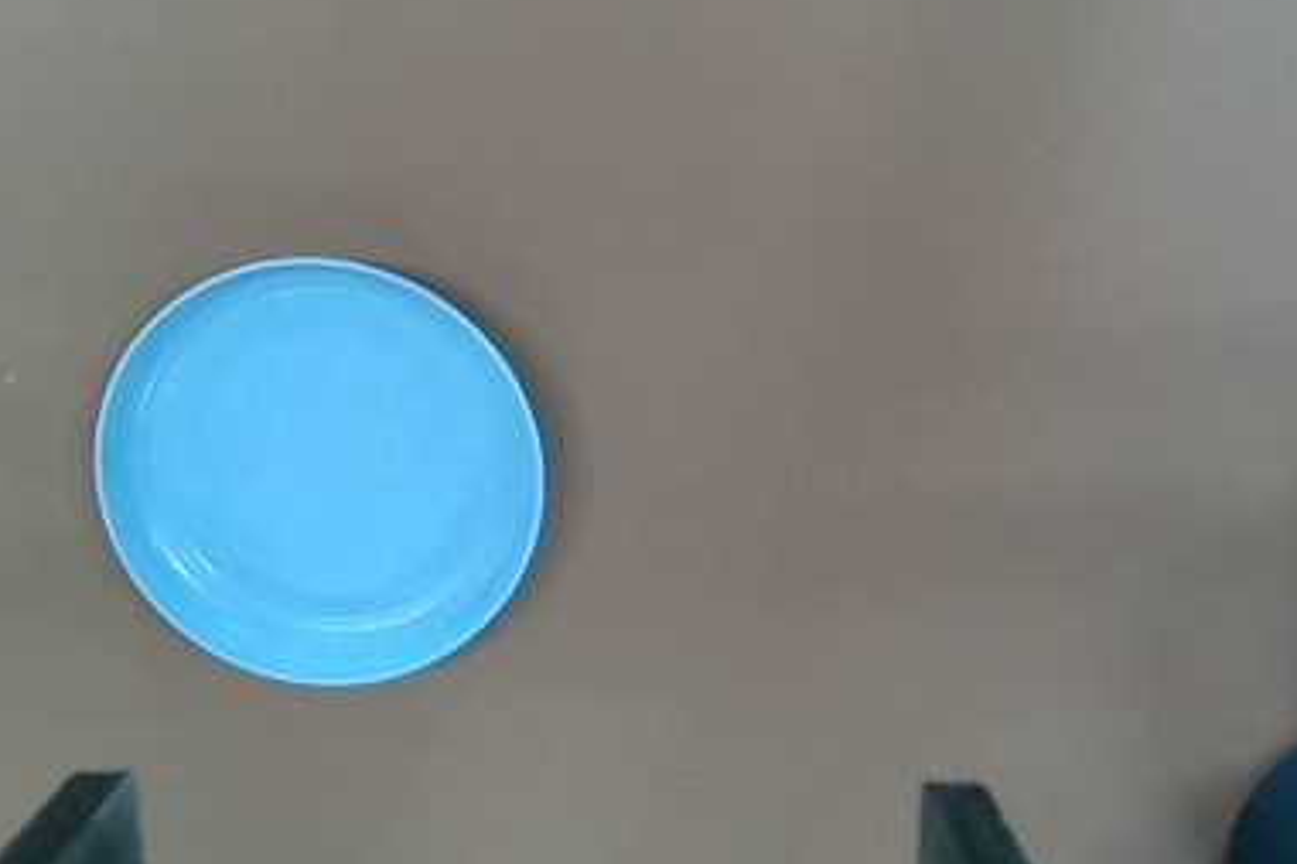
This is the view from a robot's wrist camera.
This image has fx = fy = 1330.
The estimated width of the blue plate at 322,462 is 0.198 m.
